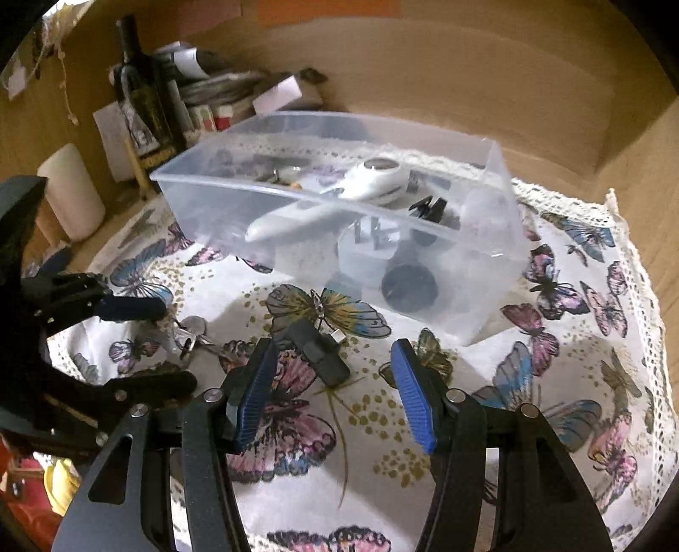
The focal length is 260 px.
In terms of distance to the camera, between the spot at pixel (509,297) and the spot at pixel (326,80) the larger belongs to the spot at pixel (326,80).
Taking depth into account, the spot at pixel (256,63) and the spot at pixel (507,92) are 36.8 centimetres apart.
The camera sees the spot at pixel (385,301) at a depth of 15.4 centimetres.
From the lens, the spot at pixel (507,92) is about 21.4 centimetres away.
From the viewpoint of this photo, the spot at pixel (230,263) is 19.7 centimetres away.
